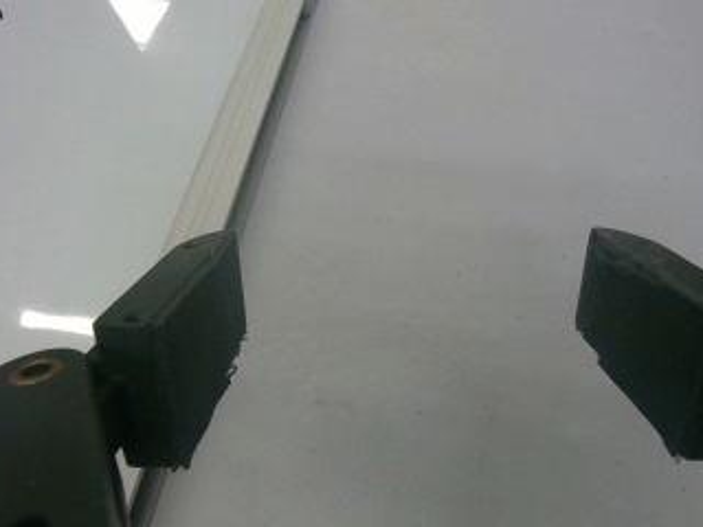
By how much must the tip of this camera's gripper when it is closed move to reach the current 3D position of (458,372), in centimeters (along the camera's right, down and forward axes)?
(1.5, 2.4, 2.1)

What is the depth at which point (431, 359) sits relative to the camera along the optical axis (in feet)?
0.444

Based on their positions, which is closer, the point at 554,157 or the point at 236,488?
the point at 236,488

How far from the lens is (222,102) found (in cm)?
18.3

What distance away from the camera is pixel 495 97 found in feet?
0.606

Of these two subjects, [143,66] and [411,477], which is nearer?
[411,477]

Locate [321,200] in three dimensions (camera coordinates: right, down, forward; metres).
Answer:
(-0.010, -0.022, 0.166)

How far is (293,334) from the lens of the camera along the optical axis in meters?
0.142

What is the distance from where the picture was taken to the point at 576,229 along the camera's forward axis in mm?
153

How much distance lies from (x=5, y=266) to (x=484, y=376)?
15.5cm

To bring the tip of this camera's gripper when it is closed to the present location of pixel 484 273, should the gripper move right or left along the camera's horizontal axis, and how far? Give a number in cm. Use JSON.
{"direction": "right", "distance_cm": 2.7}

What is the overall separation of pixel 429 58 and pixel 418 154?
0.054 meters

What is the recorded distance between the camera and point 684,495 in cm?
11.3

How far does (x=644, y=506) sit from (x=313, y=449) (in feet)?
0.275

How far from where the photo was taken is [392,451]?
12.4cm

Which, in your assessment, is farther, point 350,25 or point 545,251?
point 350,25

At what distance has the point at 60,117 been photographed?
19.3 cm

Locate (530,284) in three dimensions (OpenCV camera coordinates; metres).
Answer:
(0.055, 0.006, 0.145)

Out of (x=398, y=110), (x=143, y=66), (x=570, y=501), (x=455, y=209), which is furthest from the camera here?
(x=143, y=66)

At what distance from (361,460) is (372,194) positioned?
8.6cm

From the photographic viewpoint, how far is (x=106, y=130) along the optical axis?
0.618 ft

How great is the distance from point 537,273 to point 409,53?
112 mm

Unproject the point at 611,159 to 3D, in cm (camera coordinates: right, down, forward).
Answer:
(9.4, -3.8, 16.6)

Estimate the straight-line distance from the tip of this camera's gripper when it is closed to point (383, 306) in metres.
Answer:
0.034

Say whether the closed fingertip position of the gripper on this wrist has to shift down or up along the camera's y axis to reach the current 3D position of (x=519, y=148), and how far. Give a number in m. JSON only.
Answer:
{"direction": "up", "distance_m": 0.049}

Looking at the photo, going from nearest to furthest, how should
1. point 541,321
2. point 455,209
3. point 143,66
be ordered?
point 541,321 → point 455,209 → point 143,66

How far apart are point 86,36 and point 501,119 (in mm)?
185
